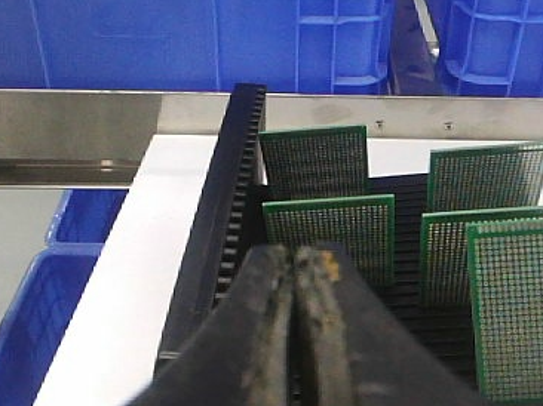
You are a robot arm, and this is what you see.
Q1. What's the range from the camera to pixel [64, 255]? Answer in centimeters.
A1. I'd estimate 100.6 cm.

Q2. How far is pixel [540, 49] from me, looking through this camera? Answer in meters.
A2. Roughly 0.560 m.

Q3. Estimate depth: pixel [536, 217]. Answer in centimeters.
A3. Maybe 30.8 cm.

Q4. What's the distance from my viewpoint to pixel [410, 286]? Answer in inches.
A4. 15.0 in or so.

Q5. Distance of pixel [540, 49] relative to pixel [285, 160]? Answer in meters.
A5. Just about 0.272 m.

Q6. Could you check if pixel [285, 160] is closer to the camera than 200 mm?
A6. No

